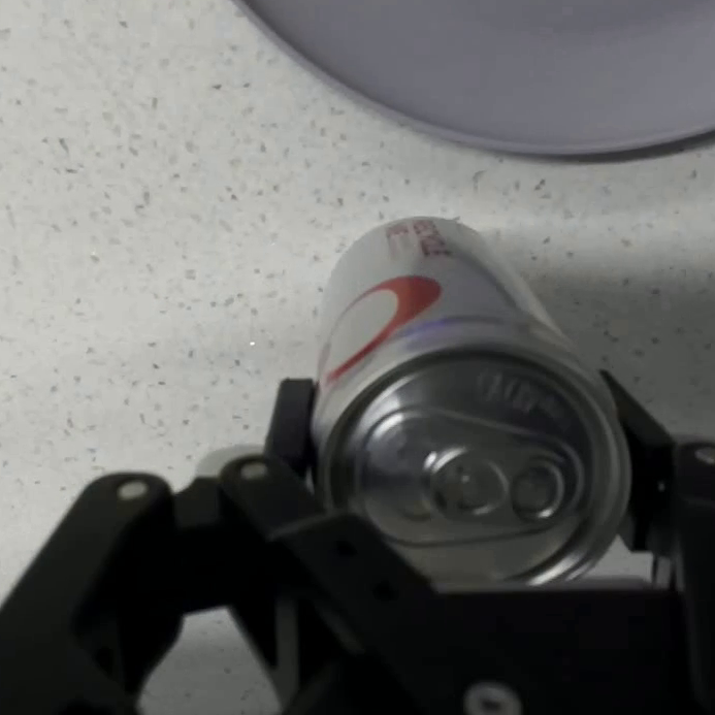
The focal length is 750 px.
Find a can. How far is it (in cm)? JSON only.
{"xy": [465, 424], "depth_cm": 13.7}
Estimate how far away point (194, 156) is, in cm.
25.5
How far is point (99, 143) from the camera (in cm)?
25.6
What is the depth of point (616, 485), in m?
0.14
